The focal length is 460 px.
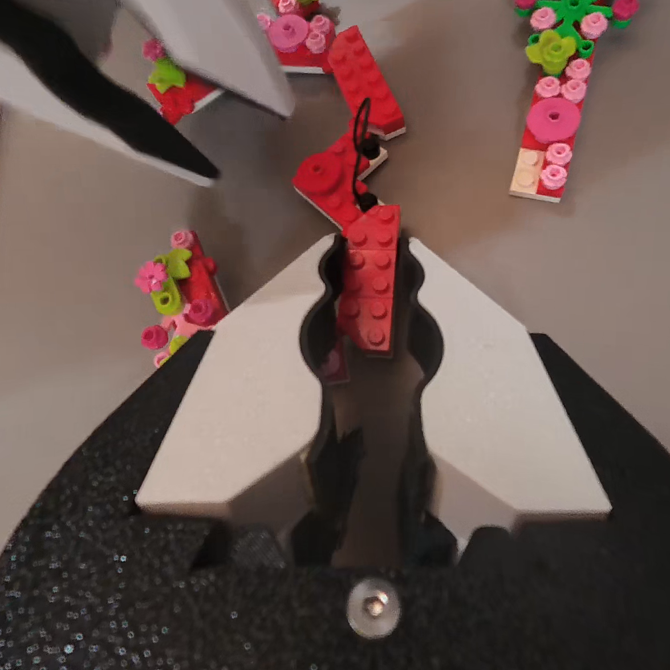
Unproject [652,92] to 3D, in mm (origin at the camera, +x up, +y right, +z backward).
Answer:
(82, 107, -138)

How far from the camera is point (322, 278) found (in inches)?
4.44

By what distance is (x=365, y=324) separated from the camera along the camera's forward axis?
0.137 meters

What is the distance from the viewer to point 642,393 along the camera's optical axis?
0.125 meters

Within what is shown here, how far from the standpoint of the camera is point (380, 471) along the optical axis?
0.142m

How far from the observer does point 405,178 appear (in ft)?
0.519

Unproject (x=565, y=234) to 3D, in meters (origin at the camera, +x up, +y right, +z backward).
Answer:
(0.033, 0.074, -0.138)

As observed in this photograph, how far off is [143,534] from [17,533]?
0.054 feet

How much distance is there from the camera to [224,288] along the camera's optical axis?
170 millimetres

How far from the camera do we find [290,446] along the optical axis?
74mm

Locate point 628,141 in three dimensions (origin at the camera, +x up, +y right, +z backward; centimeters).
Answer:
(6.4, 9.7, -13.8)

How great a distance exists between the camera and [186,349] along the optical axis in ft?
0.305

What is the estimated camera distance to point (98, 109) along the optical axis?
0.111 meters

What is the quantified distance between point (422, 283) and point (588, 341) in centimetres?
6.0

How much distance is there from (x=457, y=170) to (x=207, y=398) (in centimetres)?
11.8
